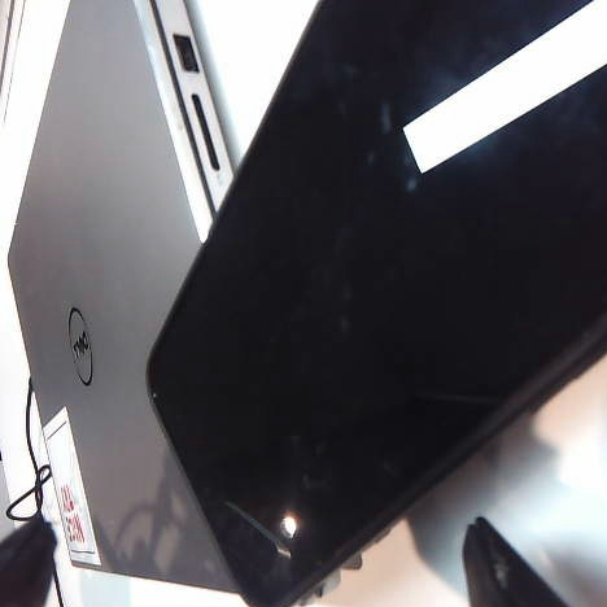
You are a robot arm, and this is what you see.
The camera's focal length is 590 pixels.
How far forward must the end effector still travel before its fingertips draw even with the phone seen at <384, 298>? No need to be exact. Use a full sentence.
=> The remaining forward travel before the fingers are even with the phone is 3 cm.
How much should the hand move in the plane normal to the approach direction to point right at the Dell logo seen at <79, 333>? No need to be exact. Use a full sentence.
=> The in-plane displacement from the gripper axis to the Dell logo seen at <79, 333> amounts to 11 cm left and 8 cm down.
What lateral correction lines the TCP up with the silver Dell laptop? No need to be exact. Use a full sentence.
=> To be in line with the silver Dell laptop, the fingertips should slide 6 cm left.
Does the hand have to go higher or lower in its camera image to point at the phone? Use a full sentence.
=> To be aimed dead at the phone, I should move in my camera view up.
